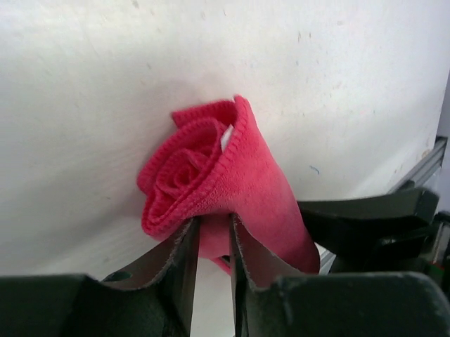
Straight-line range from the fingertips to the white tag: 1.6 inches.
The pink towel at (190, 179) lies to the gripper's left.
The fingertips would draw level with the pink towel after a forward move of 0.6 inches.
